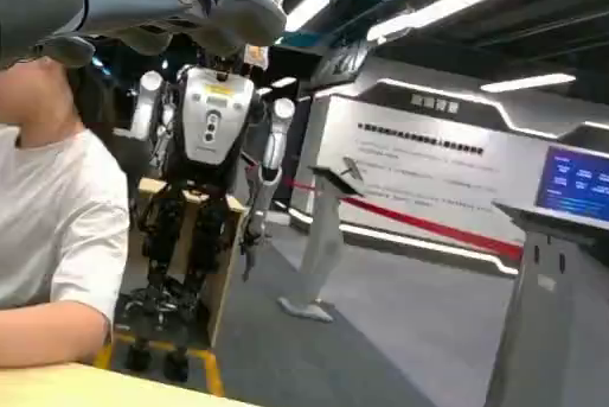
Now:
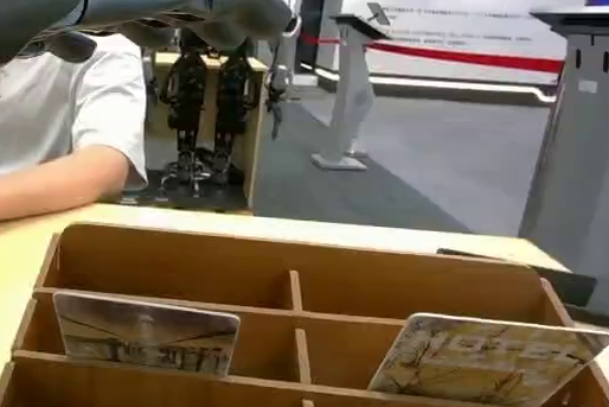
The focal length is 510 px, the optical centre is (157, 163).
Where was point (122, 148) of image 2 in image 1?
[101, 306]
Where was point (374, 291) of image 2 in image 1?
out of view
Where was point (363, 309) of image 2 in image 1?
out of view
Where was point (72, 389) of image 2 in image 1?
out of view
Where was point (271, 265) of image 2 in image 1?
out of view
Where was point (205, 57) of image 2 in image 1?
[187, 193]
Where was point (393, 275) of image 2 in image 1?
out of view
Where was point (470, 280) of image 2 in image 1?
out of view
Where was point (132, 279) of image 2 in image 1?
out of view
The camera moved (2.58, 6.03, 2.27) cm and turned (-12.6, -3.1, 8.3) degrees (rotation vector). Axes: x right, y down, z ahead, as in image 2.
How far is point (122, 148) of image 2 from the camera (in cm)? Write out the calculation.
In image 1: (101, 306)
Lens distortion: small
Without the rotation = (101, 306) rotated by (12.6, 3.1, -8.3) degrees = (143, 195)
Parallax in y = 195 − 148 = 47 px
Pixels from centre = 195 − 163 = 32 px
Depth = (focal length × move down − pixels from centre × move ahead) ÷ parallax = (510 × 6.03 − 32 × 2.27) ÷ 47 = (3075.3 − 72.64) ÷ 47 = 3002.66 ÷ 47 = 63.9 cm
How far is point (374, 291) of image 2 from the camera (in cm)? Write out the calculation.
In image 1: out of view, so can't triangulate
Depth by eye ≈ 18.7 cm
